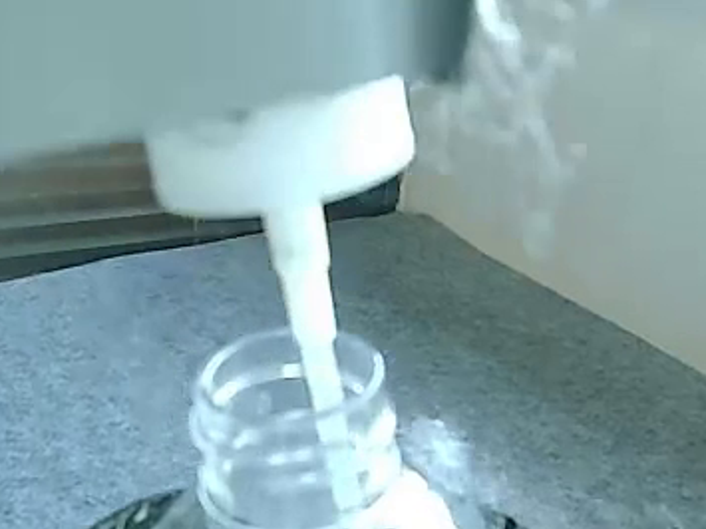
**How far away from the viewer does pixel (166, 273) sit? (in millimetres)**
693 mm.

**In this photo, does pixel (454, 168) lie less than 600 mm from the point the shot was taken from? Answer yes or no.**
No.

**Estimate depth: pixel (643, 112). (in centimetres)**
60.6 cm.

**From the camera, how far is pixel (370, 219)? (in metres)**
0.837 m.

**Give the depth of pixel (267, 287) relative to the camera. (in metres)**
0.680 m.

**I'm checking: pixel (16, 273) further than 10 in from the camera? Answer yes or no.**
Yes.

